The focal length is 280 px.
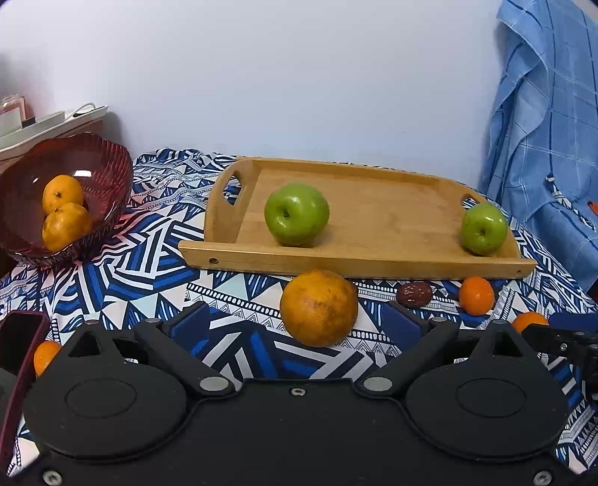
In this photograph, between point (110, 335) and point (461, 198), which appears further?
point (461, 198)

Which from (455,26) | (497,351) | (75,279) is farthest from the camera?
(455,26)

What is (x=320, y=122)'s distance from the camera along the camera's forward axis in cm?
56.7

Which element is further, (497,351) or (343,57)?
(343,57)

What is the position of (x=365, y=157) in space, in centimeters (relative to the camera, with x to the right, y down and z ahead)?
(15.6, -17.9, 61.2)

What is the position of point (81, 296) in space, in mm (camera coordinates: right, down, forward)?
(-200, 56, 196)

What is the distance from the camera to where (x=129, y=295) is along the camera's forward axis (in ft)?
0.673

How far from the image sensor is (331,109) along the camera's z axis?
55.1 cm

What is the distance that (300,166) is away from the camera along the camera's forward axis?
1.418ft

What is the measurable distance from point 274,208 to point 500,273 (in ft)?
0.801

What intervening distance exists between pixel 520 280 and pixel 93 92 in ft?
2.929

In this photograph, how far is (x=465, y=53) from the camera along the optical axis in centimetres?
46.0

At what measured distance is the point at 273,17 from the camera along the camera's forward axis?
17.14 inches

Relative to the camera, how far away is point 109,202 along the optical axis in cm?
29.6

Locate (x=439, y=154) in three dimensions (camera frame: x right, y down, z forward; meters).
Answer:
(0.350, -0.200, 0.607)

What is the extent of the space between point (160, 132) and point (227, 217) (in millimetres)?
436

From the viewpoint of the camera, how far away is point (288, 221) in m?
0.235

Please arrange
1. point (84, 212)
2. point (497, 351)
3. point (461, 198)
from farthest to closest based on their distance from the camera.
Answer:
1. point (461, 198)
2. point (84, 212)
3. point (497, 351)

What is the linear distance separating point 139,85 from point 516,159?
886 mm

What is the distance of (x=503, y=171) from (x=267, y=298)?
0.667 m

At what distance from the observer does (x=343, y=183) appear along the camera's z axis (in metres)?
0.407

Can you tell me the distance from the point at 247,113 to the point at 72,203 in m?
0.412

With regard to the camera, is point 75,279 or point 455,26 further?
point 455,26
